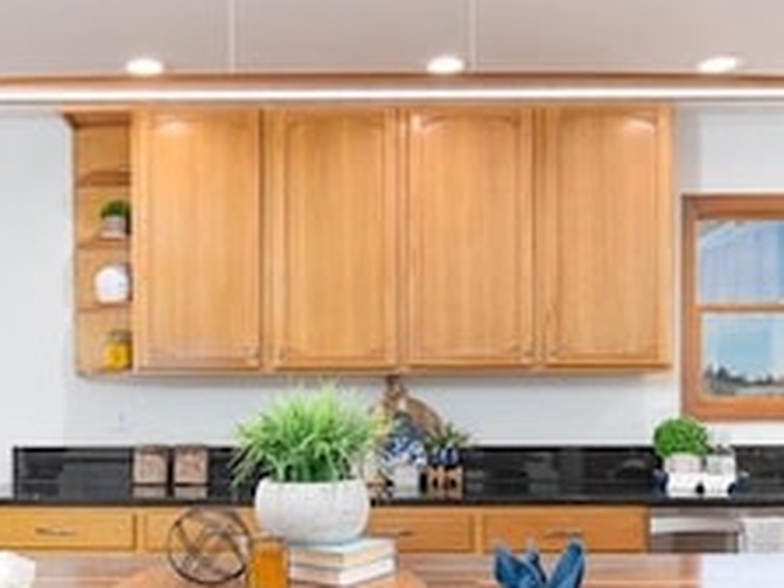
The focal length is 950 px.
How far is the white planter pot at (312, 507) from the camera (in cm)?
176.1
